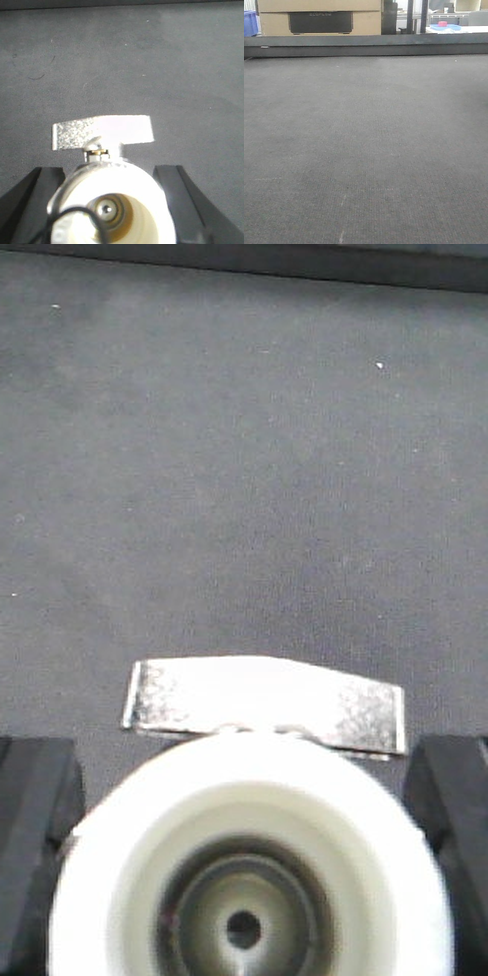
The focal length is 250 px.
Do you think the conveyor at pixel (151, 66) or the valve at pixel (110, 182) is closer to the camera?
The valve
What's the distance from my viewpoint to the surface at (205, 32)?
Approx. 75.7 cm
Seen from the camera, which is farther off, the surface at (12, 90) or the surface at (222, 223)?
The surface at (12, 90)
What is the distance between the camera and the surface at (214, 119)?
Approx. 58.7 cm
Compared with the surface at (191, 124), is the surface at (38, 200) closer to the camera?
Yes
